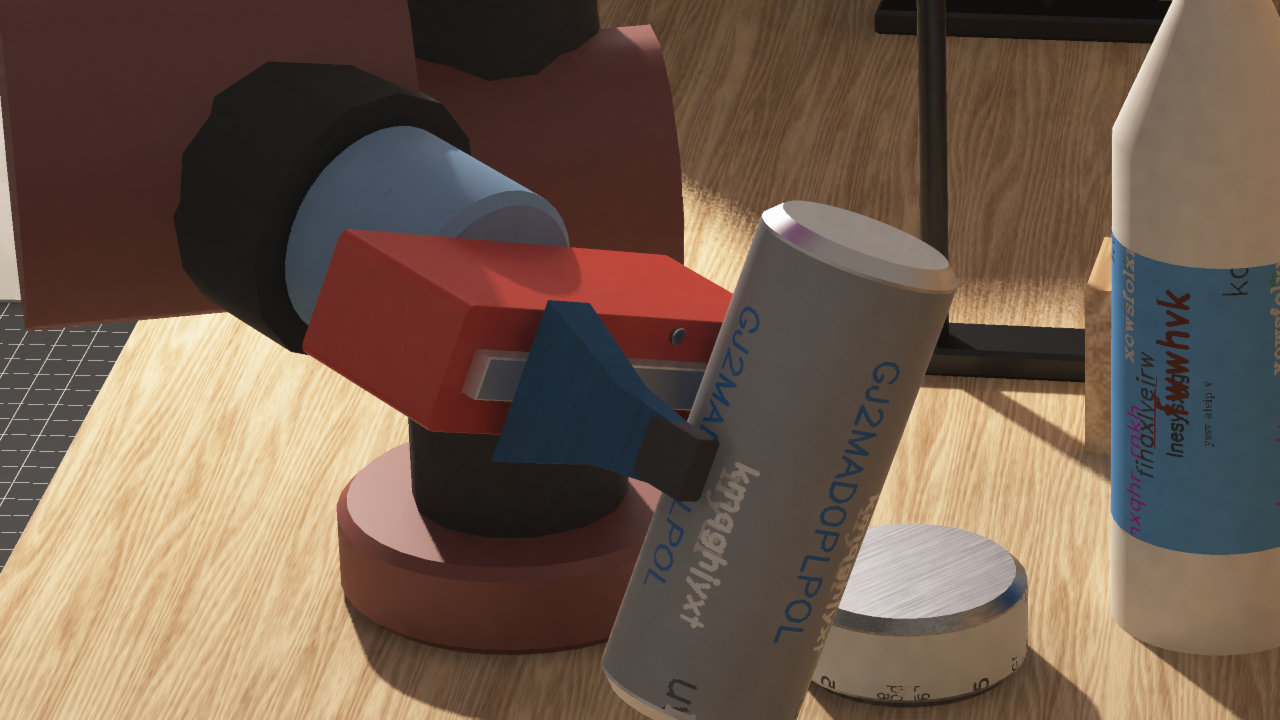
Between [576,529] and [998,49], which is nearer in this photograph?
[576,529]

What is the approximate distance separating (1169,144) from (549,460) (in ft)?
1.714

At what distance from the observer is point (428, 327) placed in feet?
4.490

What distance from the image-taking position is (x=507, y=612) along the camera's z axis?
191.9 cm

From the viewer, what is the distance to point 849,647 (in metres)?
1.875

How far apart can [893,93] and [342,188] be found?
1.012m

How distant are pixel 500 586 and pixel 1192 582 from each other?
24.7 centimetres

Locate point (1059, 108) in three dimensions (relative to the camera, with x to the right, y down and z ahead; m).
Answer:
(0.189, -0.113, 2.410)

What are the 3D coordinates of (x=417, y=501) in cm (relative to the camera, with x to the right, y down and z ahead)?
(-8.2, 5.2, 196.1)

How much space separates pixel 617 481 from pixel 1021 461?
0.191m

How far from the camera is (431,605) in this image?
6.319 ft

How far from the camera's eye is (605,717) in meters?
1.883

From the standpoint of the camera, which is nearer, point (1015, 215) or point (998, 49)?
point (1015, 215)

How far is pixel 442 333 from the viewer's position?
4.480 ft

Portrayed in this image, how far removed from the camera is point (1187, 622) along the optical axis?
1.908 meters

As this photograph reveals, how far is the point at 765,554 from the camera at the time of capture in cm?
135.4

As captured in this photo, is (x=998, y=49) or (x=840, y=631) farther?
(x=998, y=49)

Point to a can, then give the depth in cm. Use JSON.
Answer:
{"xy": [781, 467], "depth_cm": 134.8}
